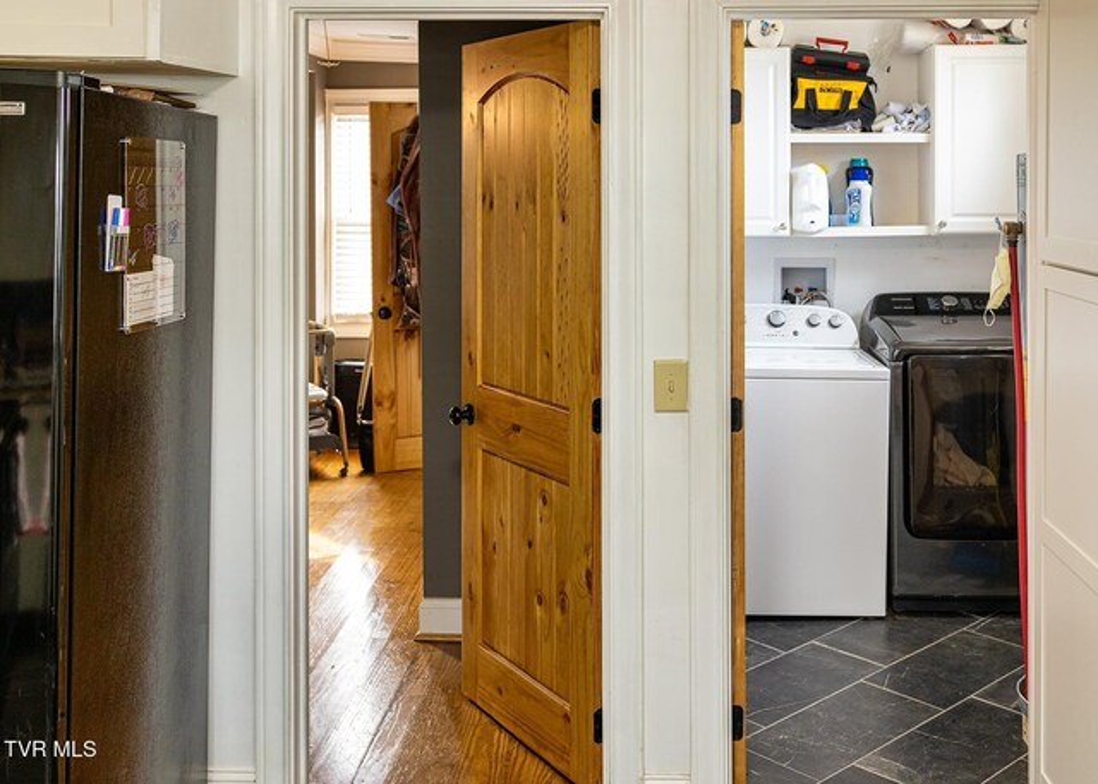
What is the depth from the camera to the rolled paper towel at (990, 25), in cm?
471.5
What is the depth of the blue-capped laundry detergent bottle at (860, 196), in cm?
486.7
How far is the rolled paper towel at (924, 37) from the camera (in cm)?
478.5
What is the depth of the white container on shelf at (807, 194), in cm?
478.1
